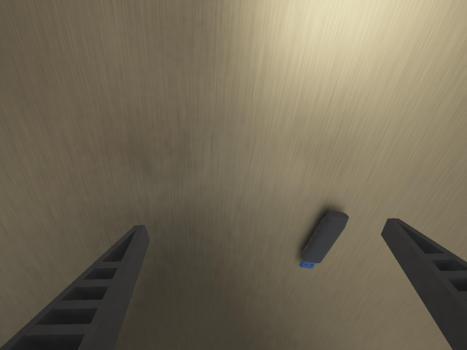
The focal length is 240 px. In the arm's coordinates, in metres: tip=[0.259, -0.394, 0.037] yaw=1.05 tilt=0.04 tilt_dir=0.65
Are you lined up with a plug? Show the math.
Plug: pixel (323, 238)
Where the gripper would land: (257, 193)
Gap right in the picture ≈ 0.032 m
Gap up in the picture ≈ -0.025 m
Picture right, in the arm's axes = (cos(yaw), sin(yaw)) = (cos(1.05), sin(1.05)) = (0.498, 0.867)
Picture up, in the arm's axes = (-sin(yaw), cos(yaw)) = (-0.867, 0.498)
Move = gap right * picture right + gap up * picture up = 0.032 * (0.498, 0.867) + (-0.025) * (-0.867, 0.498) = (0.038, 0.015) m
New position = tip + move = (0.259, -0.394) + (0.038, 0.015) = (0.297, -0.379) m
Length of the move = sqrt(0.038^2 + 0.015^2) = 0.041 m
Lined up (within 0.02 m)? 0.041 >= 0.02, so no
